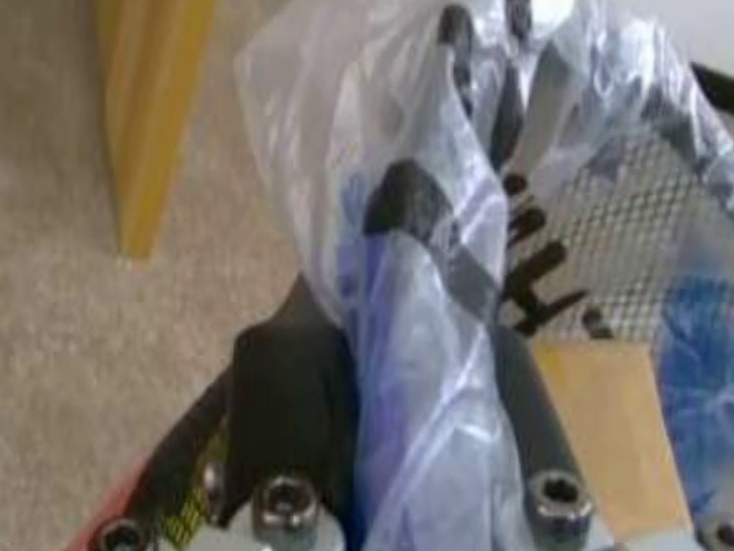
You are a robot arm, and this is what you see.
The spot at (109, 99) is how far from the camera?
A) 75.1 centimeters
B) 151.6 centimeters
A)

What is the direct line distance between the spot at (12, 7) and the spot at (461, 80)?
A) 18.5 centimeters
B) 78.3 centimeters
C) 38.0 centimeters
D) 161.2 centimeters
B)

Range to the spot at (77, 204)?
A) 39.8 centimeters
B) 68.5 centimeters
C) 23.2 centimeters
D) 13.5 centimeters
B)

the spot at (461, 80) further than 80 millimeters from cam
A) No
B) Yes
B)

